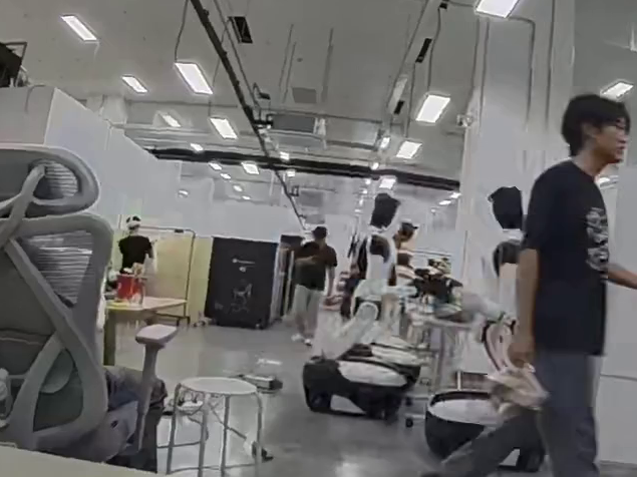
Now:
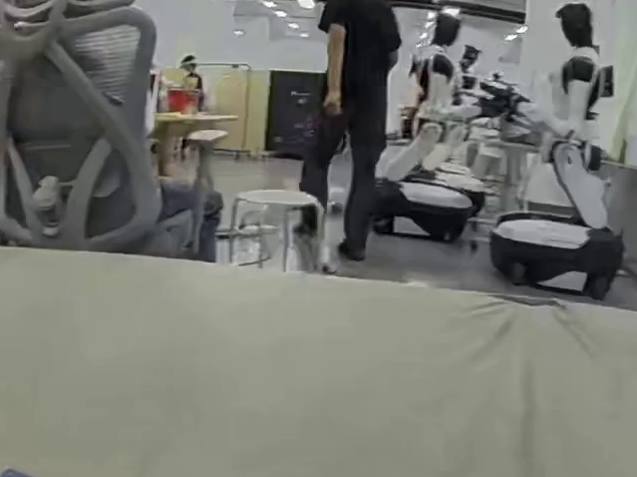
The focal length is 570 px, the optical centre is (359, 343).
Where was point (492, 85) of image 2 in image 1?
[426, 270]
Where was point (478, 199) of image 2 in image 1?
[412, 374]
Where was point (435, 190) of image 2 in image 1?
[371, 369]
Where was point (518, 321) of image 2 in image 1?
out of view
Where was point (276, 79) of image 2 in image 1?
[218, 246]
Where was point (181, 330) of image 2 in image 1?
out of view
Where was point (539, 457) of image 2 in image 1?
out of view
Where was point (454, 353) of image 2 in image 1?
out of view
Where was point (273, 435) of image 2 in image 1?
out of view
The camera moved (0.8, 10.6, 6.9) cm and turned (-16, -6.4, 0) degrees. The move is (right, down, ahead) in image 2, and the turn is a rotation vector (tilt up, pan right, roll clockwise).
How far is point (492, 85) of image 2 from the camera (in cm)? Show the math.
In image 1: (426, 270)
Lens distortion: too large to triangulate
Depth by eye ≈ 262.0 cm
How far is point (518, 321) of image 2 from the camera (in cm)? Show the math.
In image 1: out of view, so can't triangulate
Depth by eye ≈ 94.2 cm
